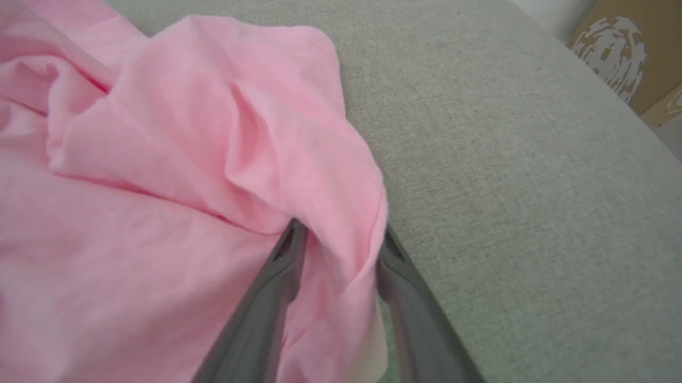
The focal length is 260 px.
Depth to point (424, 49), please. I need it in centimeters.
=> Roughly 20.4 cm.
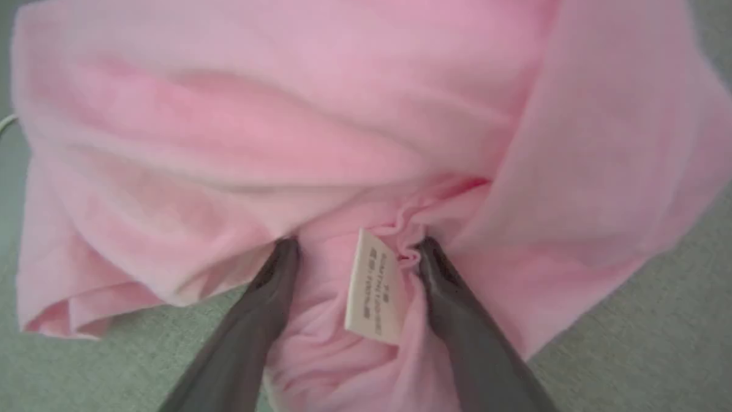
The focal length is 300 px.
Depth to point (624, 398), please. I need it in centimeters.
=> Roughly 10.9 cm.
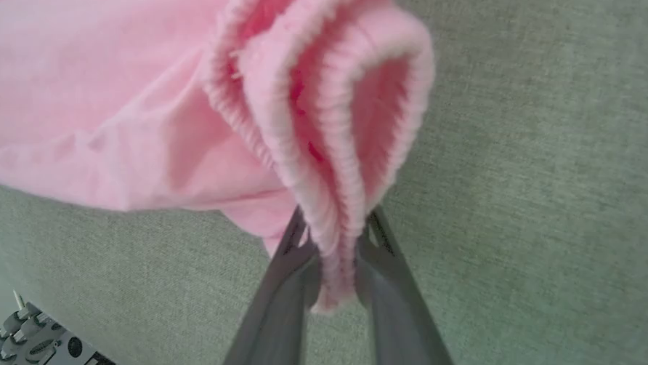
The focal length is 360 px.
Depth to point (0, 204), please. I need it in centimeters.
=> Roughly 20.6 cm.
